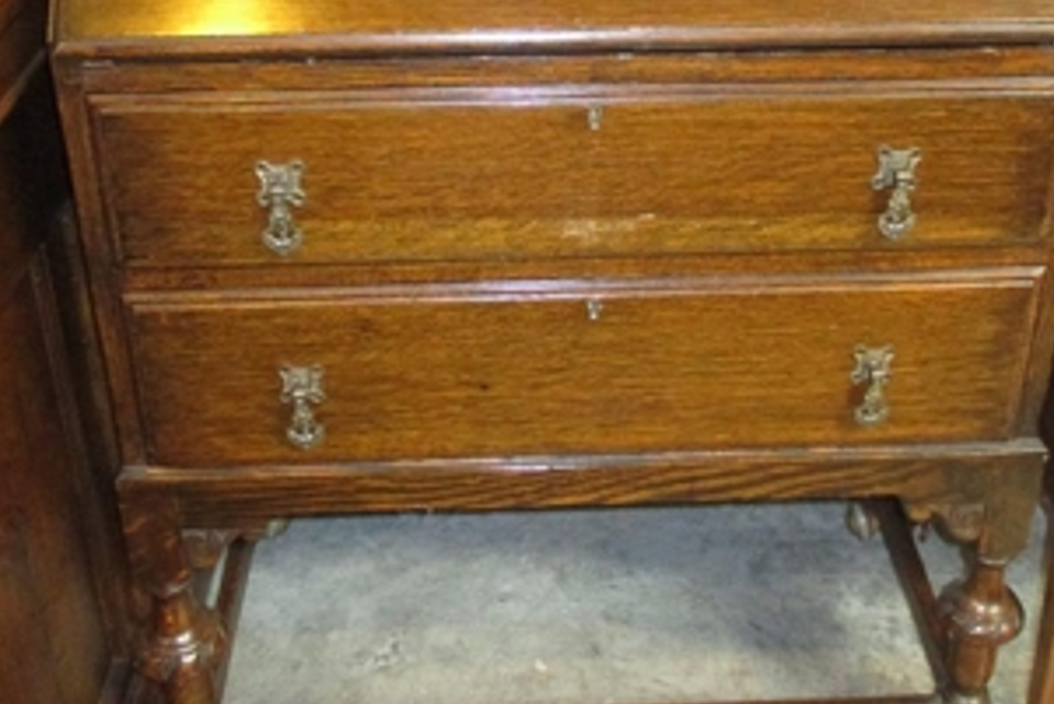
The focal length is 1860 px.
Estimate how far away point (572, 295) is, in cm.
144.0
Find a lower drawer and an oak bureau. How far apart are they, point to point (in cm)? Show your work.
Lower drawer: pixel (579, 373), depth ≈ 147.4 cm
Oak bureau: pixel (569, 99), depth ≈ 136.9 cm
Offset in the image plane ≈ 21.3 cm
Depth offset = 147.4 - 136.9 = 10.5 cm
Total distance = √(offset in the image plane² + depth offset²) = √(21.3² + 10.5²) = 23.7 cm
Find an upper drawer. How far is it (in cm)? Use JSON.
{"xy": [579, 173], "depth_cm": 139.4}
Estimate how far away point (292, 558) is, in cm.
206.0
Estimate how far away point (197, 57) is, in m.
1.336
